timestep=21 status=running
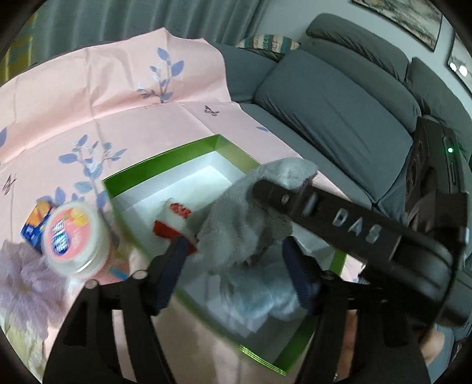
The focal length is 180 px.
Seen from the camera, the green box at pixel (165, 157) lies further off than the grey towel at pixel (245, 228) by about 96 mm.
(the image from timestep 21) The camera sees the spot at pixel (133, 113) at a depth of 391 mm.
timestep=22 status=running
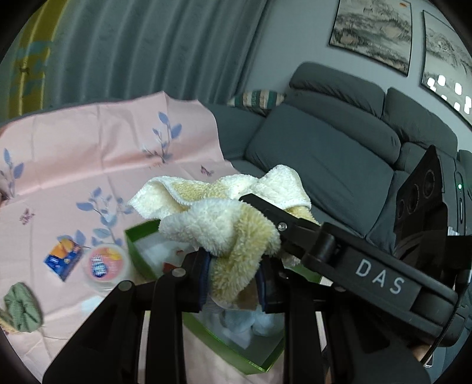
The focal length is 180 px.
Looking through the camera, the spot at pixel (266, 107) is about 984 mm away.
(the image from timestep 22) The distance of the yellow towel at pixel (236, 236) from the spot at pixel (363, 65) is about 1281 mm.
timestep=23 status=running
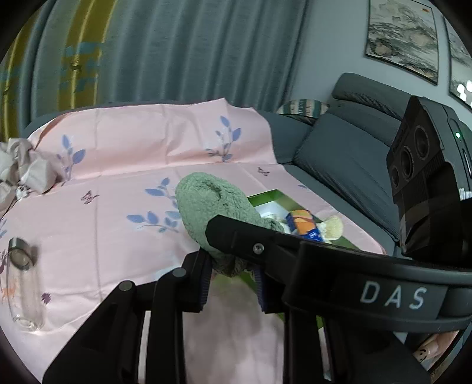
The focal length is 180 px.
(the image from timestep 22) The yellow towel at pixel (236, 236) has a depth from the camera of 91 mm.
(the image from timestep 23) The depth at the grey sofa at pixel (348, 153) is 726 mm.
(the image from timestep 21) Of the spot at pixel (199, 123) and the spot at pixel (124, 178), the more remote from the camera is the spot at pixel (199, 123).
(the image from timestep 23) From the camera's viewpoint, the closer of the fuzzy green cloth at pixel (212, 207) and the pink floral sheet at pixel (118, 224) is the fuzzy green cloth.
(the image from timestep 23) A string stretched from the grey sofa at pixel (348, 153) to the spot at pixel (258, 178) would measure 479 mm.
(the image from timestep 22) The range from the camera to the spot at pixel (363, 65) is 690 mm.
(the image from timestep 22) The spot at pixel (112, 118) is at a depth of 450 mm.
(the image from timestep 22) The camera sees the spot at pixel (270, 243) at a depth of 89 mm.
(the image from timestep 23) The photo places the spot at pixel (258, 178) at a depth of 651 mm.
